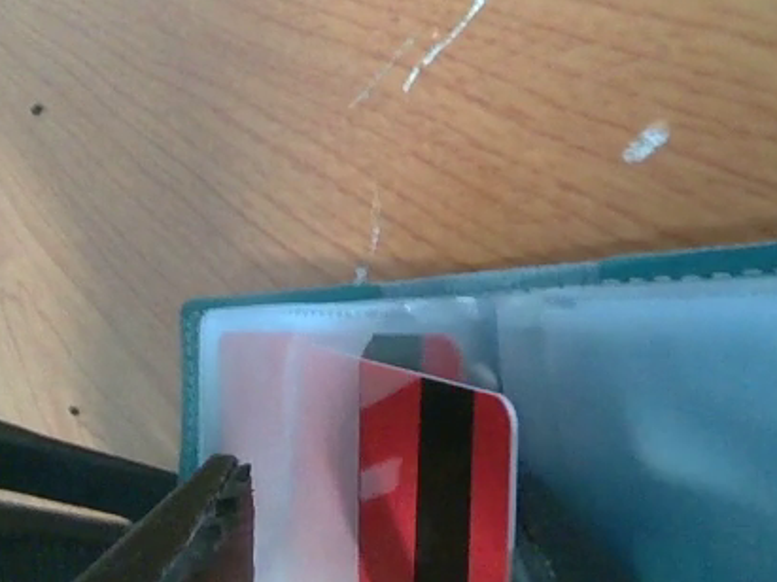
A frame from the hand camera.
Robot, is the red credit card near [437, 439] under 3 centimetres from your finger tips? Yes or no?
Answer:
yes
